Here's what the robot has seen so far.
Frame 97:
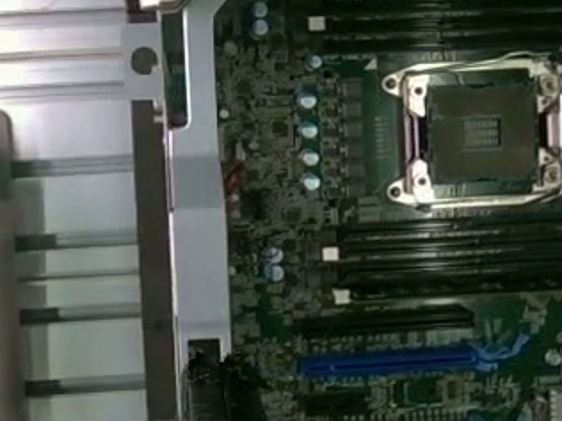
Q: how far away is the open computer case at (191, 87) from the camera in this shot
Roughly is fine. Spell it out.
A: Twenty-two centimetres.
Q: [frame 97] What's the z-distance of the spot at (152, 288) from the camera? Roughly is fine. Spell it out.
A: Thirty-six centimetres.
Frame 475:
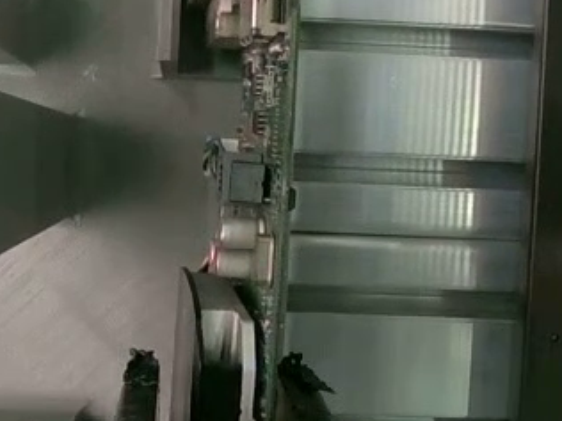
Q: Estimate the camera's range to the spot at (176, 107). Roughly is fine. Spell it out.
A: Twenty centimetres.
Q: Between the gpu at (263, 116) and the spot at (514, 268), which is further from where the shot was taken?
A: The spot at (514, 268).
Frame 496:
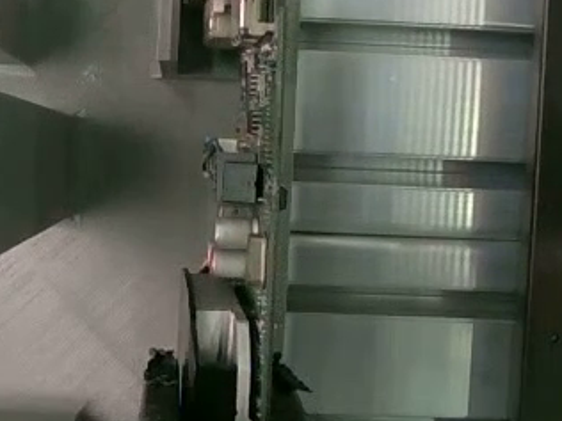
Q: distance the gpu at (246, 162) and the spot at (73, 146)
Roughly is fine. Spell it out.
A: Eight centimetres.
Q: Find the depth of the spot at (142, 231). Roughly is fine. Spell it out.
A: Twenty centimetres.
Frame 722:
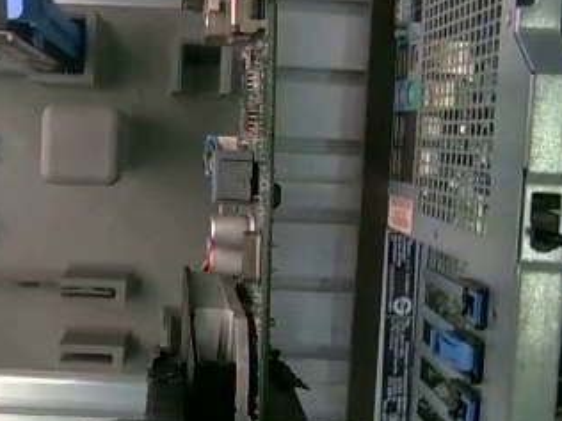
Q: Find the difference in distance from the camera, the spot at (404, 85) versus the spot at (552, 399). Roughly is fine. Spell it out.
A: Twelve centimetres.
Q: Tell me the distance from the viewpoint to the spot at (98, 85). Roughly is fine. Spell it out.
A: Thirty-six centimetres.
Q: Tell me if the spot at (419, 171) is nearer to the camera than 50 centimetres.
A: Yes.
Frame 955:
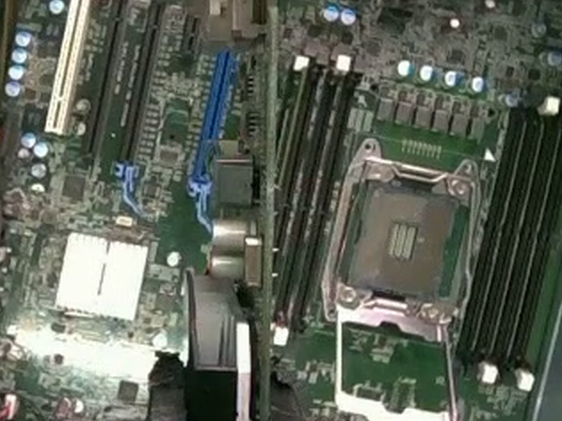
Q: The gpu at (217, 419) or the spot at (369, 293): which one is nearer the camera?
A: The gpu at (217, 419).
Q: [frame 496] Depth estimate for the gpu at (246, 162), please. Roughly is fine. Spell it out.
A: Thirteen centimetres.
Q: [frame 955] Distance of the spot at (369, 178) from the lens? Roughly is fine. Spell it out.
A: Thirty-nine centimetres.
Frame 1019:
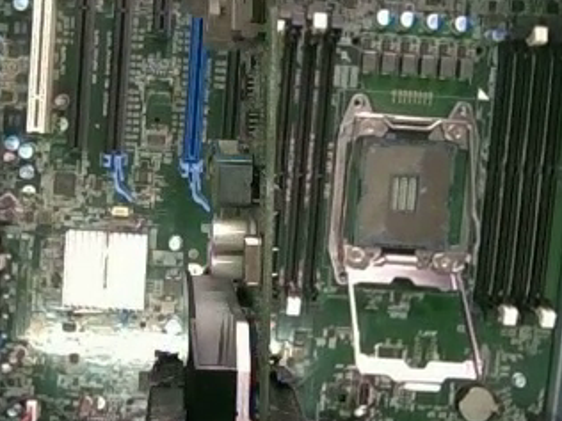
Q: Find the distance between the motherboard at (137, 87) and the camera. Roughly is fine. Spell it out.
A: Thirty-six centimetres.
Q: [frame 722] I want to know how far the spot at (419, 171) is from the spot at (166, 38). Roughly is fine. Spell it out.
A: Fifteen centimetres.
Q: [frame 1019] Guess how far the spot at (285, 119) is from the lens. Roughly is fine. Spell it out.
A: Thirty-seven centimetres.
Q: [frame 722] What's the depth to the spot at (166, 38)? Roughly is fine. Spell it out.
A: Thirty-eight centimetres.
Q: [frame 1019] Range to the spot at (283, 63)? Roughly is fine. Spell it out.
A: Thirty-seven centimetres.
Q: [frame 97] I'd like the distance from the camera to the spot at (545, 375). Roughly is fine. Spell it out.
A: Forty centimetres.
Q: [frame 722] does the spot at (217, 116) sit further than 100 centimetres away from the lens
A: No.
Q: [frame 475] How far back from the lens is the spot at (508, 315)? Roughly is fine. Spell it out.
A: Twenty-three centimetres.
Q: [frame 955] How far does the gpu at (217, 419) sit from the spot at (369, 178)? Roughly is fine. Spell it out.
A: Twenty-seven centimetres.
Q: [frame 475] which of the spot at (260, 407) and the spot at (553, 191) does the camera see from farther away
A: The spot at (553, 191).
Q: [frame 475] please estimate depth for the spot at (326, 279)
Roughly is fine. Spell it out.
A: Twenty-two centimetres.
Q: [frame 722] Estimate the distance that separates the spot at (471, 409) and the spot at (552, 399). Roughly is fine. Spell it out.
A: Three centimetres.
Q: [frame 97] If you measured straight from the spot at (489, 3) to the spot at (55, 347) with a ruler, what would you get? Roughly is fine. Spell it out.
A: Twenty-nine centimetres.
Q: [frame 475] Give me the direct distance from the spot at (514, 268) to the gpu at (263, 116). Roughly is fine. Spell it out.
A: Twelve centimetres.
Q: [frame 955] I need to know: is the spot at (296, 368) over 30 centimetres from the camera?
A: Yes.
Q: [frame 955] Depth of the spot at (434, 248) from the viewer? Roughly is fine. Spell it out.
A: Forty centimetres.
